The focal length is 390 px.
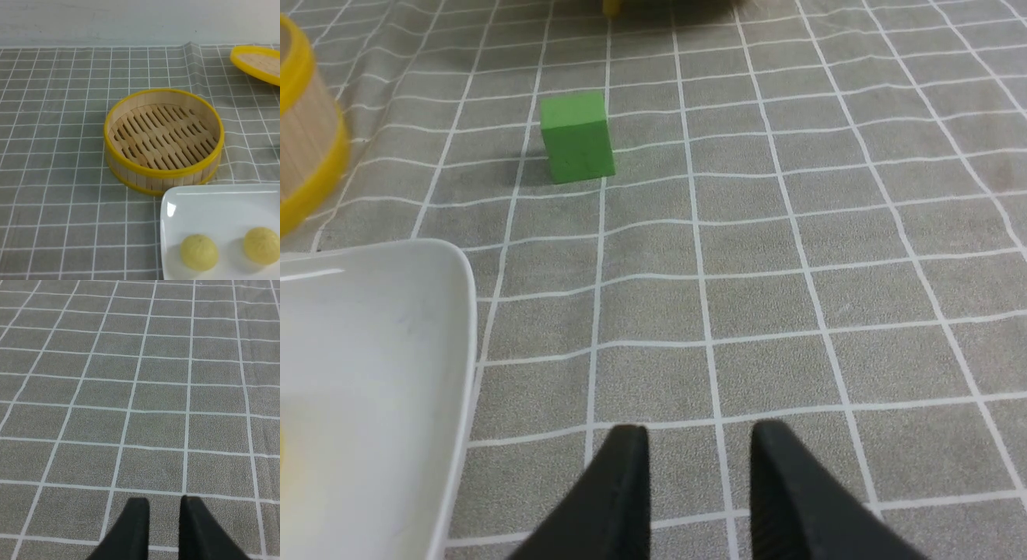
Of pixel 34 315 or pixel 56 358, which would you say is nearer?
pixel 56 358

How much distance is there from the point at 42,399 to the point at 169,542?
16.8 centimetres

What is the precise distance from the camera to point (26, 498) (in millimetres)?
261

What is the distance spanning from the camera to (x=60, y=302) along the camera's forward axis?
1.514ft

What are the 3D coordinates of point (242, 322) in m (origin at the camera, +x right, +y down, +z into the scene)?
(0.112, -0.106, 0.423)

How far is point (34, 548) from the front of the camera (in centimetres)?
23.5

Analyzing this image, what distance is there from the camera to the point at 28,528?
0.802 feet

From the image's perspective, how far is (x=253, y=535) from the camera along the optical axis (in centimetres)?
23.8

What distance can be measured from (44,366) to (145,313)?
13.8 cm

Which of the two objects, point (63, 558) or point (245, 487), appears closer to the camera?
point (63, 558)

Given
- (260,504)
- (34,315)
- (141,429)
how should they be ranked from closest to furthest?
(260,504) < (141,429) < (34,315)

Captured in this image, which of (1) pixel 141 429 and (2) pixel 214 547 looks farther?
(1) pixel 141 429

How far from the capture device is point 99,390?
343 millimetres

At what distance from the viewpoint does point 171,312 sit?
0.44m

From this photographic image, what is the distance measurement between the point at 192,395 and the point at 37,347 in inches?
6.57

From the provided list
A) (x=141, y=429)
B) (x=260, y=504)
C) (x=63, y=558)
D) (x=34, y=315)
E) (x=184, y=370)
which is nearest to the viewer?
(x=63, y=558)

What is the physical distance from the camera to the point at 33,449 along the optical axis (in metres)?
0.29

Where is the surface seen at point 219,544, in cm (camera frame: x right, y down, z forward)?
(1.8, 2.8, 8.6)

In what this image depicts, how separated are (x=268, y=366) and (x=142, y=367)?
11.8 cm

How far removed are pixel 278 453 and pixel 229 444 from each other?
0.119 ft

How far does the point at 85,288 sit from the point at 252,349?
227 mm

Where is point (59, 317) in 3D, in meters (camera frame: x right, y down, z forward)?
(-0.089, -0.113, 0.435)

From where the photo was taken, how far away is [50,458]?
0.937ft
